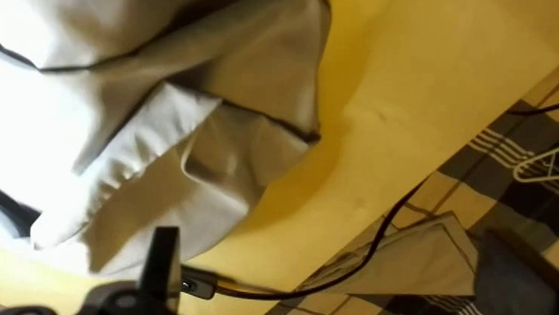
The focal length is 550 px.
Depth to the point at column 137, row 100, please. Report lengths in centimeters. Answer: 27.3 cm
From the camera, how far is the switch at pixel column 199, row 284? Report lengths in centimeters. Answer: 45.7 cm
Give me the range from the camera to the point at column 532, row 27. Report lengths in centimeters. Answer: 34.9 cm
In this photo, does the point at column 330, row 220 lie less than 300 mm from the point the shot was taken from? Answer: no
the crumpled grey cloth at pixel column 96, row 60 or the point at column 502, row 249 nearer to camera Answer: the point at column 502, row 249
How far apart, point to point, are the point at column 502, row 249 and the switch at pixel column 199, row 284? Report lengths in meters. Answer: 0.342 m
